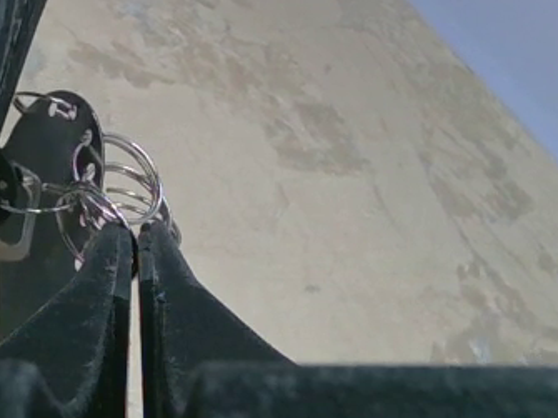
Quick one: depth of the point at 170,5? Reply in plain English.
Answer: The camera is 0.549 m from the point at 170,5.
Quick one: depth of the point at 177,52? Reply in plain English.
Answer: The camera is 0.510 m from the point at 177,52.
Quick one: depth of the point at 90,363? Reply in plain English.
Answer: The camera is 0.076 m from the point at 90,363.
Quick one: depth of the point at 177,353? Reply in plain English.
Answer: The camera is 0.082 m from the point at 177,353.
